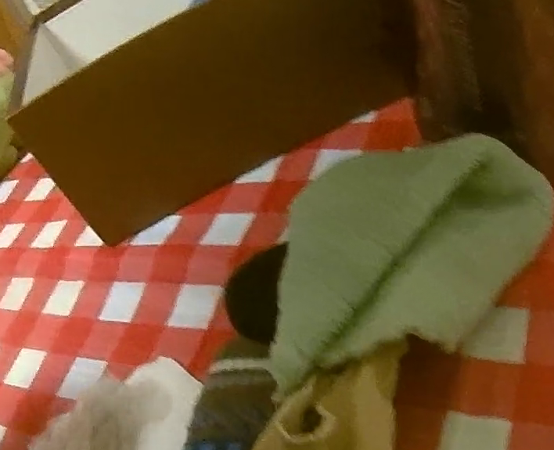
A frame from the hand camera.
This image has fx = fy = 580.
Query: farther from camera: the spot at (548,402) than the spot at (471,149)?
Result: no
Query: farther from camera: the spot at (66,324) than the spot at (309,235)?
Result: yes
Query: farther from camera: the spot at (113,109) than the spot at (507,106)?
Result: yes
